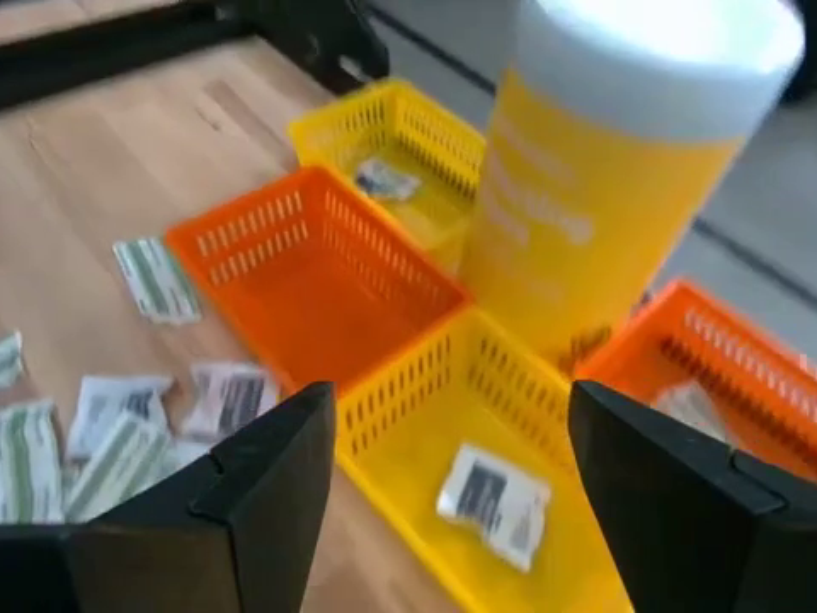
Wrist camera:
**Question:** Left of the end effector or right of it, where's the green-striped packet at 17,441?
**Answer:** left

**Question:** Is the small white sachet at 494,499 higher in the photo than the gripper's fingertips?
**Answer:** no

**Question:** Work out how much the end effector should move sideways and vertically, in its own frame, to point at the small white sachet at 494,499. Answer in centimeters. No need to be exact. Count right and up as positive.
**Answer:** 4, -14

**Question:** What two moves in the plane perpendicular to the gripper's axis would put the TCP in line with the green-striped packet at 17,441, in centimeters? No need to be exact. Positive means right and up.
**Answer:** -22, -11

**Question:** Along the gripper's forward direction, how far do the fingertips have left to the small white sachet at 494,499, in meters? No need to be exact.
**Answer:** 0.14

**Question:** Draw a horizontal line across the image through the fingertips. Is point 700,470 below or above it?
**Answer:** below

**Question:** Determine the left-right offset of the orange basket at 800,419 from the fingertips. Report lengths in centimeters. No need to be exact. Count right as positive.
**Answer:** 21

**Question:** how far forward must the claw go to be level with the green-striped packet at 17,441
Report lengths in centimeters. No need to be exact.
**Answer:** 15

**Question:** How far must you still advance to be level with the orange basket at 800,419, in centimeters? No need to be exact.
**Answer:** 17

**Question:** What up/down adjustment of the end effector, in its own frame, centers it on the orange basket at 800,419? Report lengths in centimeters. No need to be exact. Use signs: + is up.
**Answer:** -11

